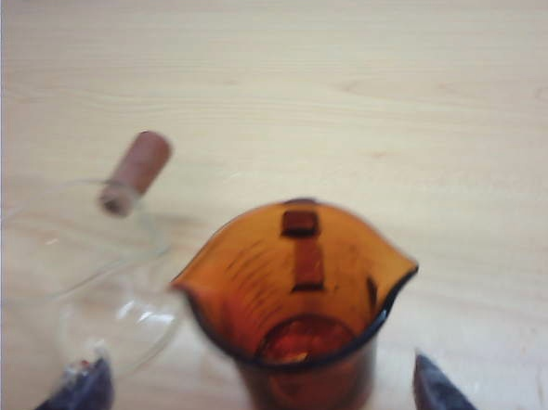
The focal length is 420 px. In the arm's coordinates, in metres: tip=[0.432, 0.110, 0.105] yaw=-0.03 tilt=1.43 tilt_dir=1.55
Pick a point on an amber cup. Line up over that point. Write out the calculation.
Amber cup: at (292, 288)
Where the gripper would land: (266, 375)
Error right in the picture ≈ -0.001 m
Error up in the picture ≈ 0.055 m
Picture right, in the arm's axes = (cos(yaw), sin(yaw)) = (cos(-0.03), sin(-0.03)) = (1.000, -0.030)
Picture up, in the arm's axes = (-sin(yaw), cos(yaw)) = (0.030, 1.000)
Move = error right × picture right + error up × picture up = -0.001 × (1.000, -0.030) + 0.055 × (0.030, 1.000) = (0.001, 0.055) m
Goal = tip + move = (0.432, 0.110) + (0.001, 0.055) = (0.433, 0.165) m
Distance to move = √(0.001² + 0.055²) = 0.055 m
Lined up to begin with (within 0.02 m)? 0.055 ≥ 0.02, so no
